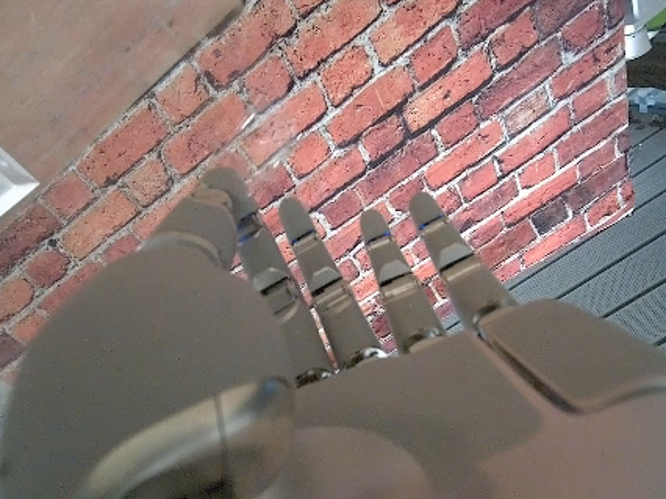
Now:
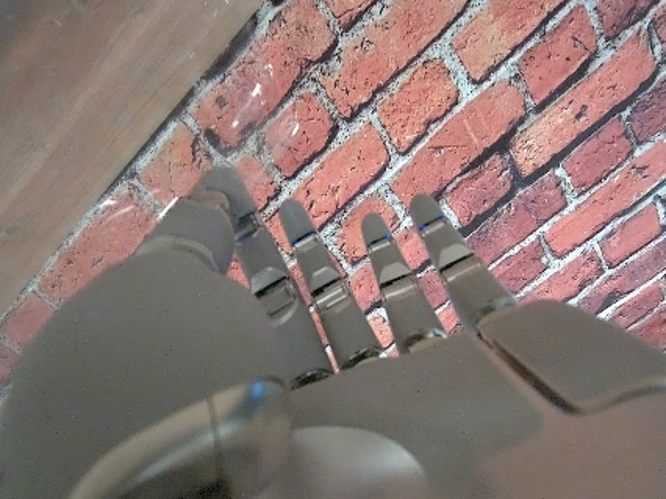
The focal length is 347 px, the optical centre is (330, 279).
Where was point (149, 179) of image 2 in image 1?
[164, 99]
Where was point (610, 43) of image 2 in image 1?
[464, 52]
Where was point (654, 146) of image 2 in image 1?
[491, 123]
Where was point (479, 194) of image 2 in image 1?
[383, 140]
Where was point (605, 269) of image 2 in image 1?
[463, 203]
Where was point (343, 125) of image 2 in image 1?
[297, 81]
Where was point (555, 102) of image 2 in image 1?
[431, 85]
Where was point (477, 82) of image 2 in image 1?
[385, 65]
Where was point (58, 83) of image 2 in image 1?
[154, 42]
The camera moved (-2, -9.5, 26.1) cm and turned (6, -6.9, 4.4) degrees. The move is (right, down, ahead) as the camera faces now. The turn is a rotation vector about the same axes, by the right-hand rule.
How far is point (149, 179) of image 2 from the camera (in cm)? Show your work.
Match in image 1: (164, 99)
Lens distortion: small, but non-square pixels can throw off triangulation
Estimated depth ≈ 41.7 cm
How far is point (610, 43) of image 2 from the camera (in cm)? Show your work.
Match in image 1: (464, 52)
Lens distortion: small, but non-square pixels can throw off triangulation
Estimated depth ≈ 40.8 cm
